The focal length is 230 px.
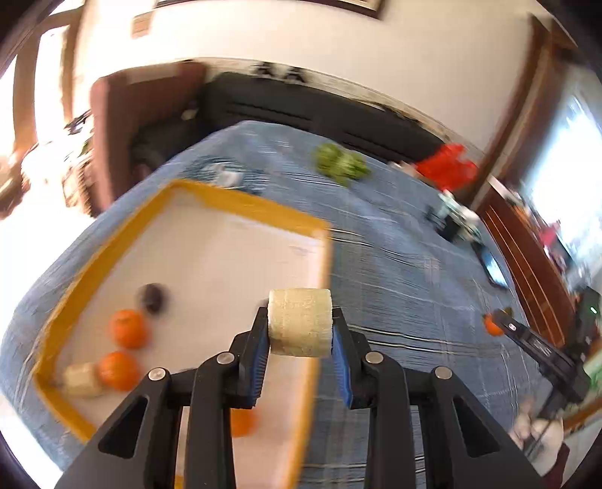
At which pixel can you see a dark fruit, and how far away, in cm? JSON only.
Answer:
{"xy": [152, 297], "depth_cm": 18.1}

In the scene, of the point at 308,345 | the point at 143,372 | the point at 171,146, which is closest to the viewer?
the point at 308,345

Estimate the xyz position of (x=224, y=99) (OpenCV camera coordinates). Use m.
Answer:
(-0.499, -1.022, 1.232)

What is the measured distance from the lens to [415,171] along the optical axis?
3.686ft

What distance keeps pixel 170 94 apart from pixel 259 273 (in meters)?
1.488

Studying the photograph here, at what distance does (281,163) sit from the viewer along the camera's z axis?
1.536ft

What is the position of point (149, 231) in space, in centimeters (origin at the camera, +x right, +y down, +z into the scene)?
(-19.0, -2.7, 24.7)

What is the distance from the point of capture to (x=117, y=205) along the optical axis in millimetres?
264

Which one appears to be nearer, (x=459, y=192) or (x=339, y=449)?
(x=339, y=449)

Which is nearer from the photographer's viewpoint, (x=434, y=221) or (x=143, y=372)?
(x=143, y=372)

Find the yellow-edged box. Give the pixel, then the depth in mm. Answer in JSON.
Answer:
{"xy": [241, 203], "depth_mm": 301}

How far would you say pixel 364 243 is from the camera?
352 mm

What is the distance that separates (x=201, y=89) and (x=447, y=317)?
1.855 m

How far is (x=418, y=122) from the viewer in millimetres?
1337

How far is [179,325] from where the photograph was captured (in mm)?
191

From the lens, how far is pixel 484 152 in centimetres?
134.4

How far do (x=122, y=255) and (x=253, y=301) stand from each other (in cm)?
16.4

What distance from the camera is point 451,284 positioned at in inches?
12.94

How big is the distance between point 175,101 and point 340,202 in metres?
1.437
